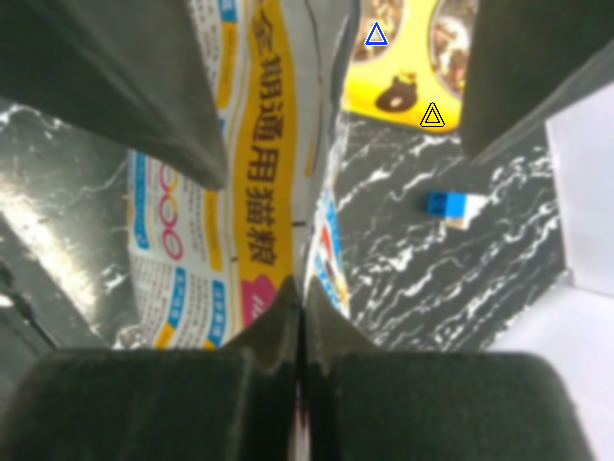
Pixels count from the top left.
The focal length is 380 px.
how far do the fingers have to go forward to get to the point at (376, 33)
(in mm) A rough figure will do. ~340 mm
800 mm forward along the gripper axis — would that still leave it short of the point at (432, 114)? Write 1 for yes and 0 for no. 0
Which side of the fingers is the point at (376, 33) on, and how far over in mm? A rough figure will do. Right by 74 mm
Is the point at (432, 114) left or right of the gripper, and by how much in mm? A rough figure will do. Right by 155 mm
